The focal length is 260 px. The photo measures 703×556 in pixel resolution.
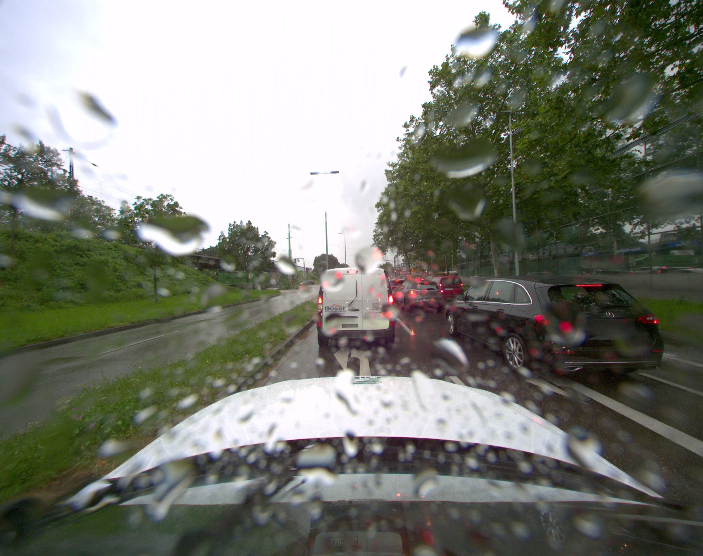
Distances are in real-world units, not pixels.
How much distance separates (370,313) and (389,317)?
425 mm

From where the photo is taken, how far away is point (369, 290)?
5616 mm

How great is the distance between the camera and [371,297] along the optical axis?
5.60 m

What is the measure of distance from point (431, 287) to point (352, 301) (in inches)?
264

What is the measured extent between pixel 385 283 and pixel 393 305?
51 cm

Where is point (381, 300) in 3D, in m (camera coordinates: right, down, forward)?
(0.53, 0.52, 5.61)

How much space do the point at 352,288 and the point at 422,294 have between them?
258 inches

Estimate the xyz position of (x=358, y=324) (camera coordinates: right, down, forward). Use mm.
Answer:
(53, 1008, 5558)

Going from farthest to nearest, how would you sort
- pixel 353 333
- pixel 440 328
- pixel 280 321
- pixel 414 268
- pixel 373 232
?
pixel 373 232, pixel 414 268, pixel 440 328, pixel 280 321, pixel 353 333

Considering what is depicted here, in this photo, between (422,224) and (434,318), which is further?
(422,224)

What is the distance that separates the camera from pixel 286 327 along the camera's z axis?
749 cm

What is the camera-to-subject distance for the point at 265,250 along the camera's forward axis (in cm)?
3331

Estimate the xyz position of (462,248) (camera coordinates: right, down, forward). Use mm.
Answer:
(11723, -3101, 29084)

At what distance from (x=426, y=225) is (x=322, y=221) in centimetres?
1459

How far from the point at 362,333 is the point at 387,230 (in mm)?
29812

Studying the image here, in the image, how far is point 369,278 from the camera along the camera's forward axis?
5.65 metres

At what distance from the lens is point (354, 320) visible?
553 cm

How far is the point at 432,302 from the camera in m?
11.4

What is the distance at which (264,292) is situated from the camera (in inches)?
1341

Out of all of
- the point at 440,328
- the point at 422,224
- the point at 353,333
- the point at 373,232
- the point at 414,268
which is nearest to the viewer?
the point at 353,333

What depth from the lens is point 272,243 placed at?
3317cm

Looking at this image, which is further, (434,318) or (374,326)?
(434,318)
